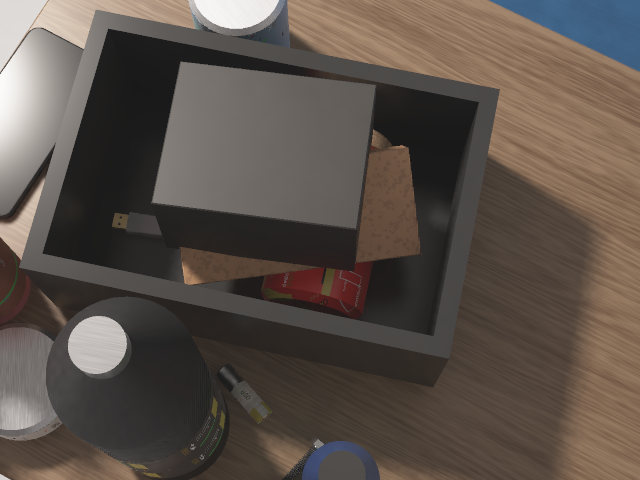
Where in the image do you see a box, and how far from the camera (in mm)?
(265, 165), 782 mm

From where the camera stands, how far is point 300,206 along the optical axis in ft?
2.532

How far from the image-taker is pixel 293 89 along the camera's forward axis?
803mm

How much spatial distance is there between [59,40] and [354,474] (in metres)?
0.459

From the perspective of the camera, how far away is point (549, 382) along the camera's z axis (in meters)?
0.909

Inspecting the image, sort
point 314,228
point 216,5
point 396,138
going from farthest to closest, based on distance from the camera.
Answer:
point 396,138 > point 216,5 > point 314,228

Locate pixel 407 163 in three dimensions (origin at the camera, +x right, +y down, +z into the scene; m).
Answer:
(0.062, -0.055, 0.844)

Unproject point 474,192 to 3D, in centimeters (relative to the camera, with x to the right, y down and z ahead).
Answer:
(10.8, -3.3, 82.6)

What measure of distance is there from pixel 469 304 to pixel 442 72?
0.198 metres

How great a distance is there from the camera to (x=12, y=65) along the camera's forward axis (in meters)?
0.975

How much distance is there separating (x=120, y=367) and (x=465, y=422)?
37.0 cm

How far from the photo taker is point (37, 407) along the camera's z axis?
0.870 metres

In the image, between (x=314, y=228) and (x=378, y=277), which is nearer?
(x=314, y=228)

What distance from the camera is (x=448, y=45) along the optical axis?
989 millimetres

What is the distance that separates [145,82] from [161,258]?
142 millimetres

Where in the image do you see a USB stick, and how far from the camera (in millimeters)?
(137,224), 933 millimeters

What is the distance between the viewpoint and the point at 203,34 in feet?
2.823

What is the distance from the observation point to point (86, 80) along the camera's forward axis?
850mm

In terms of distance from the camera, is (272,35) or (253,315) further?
(272,35)
